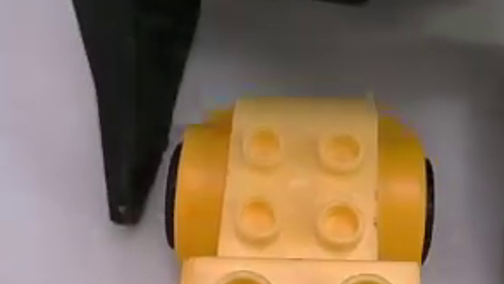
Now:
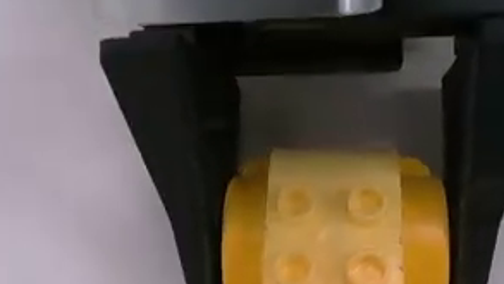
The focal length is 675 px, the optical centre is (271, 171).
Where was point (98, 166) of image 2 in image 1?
[57, 97]
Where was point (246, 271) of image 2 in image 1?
[208, 214]
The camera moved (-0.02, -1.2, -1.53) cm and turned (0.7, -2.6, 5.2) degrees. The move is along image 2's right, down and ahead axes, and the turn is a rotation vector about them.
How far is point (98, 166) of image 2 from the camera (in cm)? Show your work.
Match in image 1: (57, 97)
Lens distortion: small
Without the rotation = (57, 97) rotated by (-0.7, 2.6, -5.2) degrees = (85, 124)
Disparity in y = 124 - 166 = -42 px
Pixels from centre = 124 - 171 = -47 px
Depth = (focal length * move down - pixels from centre * move ahead) / disparity = (675 * (-1.2) - (-47) * (-1.53)) / (-42) = (-810 - 71.91) / (-42) = -881.91 / (-42) = 21.0 cm
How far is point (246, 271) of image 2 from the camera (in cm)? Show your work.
Match in image 1: (208, 214)
Lens distortion: small
Without the rotation = (208, 214) rotated by (-0.7, 2.6, -5.2) degrees = (243, 226)
Disparity in y = 226 - 271 = -45 px
Pixels from centre = 226 - 171 = 55 px
Depth = (focal length * move down - pixels from centre * move ahead) / disparity = (675 * (-1.2) - 55 * (-1.53)) / (-45) = (-810 - (-84.15)) / (-45) = -725.85 / (-45) = 16.1 cm
